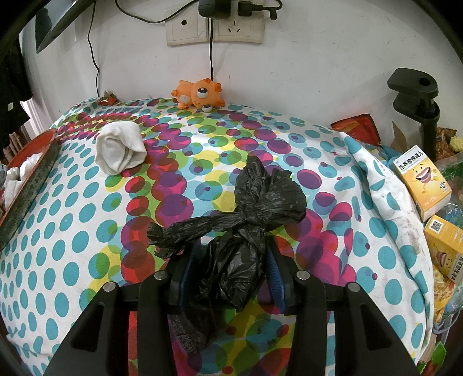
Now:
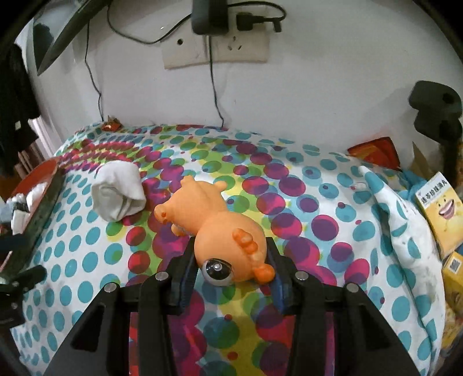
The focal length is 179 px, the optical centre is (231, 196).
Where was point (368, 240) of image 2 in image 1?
[349, 189]
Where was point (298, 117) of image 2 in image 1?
[286, 93]
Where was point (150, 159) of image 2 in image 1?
[148, 125]
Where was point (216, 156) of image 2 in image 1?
[211, 121]
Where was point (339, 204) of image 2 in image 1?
[322, 163]
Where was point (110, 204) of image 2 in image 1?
[112, 157]
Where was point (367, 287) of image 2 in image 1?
[352, 227]
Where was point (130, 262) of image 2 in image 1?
[129, 206]
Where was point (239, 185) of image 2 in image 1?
[232, 143]
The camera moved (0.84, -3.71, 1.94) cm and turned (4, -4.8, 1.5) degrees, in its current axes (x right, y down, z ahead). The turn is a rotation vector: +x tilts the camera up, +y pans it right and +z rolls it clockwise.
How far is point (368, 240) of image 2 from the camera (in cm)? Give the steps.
Match in image 1: (349, 189)
Lens distortion: too large to triangulate
Depth ≈ 11.5 cm
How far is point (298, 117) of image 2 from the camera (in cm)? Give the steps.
Match in image 1: (286, 93)
Lens distortion: too large to triangulate
Depth ≈ 22.3 cm
